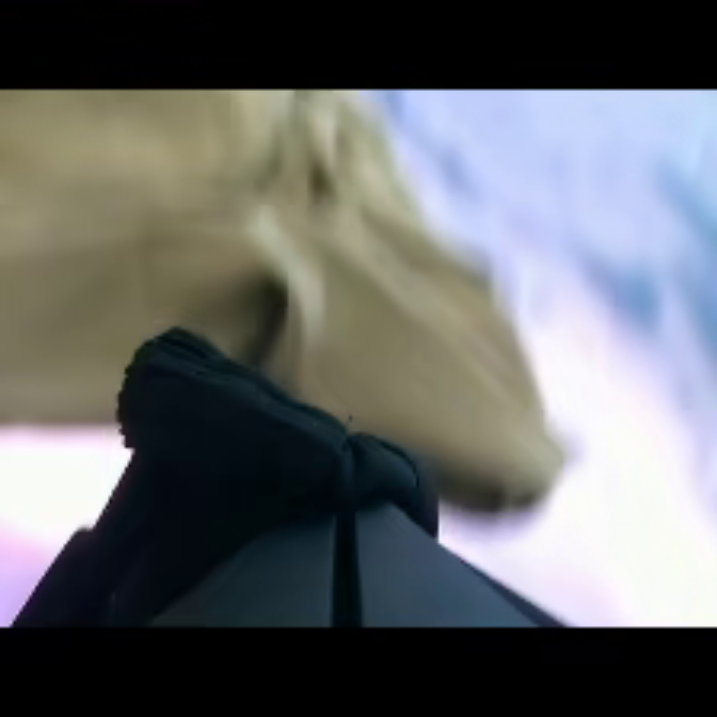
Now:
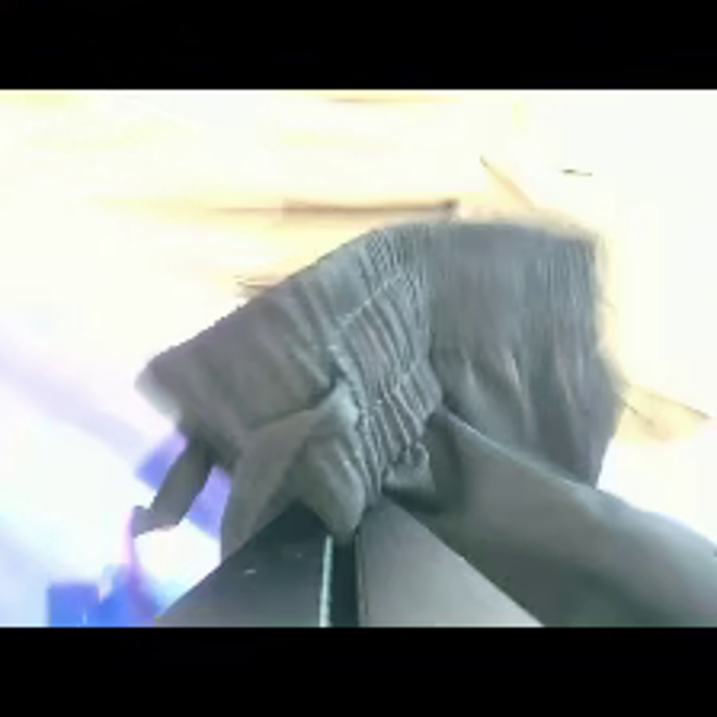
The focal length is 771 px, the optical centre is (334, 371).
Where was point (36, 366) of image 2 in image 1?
out of view
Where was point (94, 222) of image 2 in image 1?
out of view
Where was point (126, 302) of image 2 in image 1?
out of view
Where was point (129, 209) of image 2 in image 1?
out of view
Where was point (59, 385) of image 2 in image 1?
out of view
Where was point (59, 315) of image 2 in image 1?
out of view
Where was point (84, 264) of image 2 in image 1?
out of view
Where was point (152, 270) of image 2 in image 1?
out of view
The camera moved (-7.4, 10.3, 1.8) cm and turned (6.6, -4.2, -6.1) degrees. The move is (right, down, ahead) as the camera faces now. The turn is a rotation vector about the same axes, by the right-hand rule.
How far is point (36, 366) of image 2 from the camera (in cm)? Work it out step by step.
Same point in image 1: out of view, so can't triangulate
Depth ~ 36.4 cm
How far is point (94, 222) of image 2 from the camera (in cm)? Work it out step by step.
Same point in image 1: out of view, so can't triangulate
Depth ~ 38.4 cm
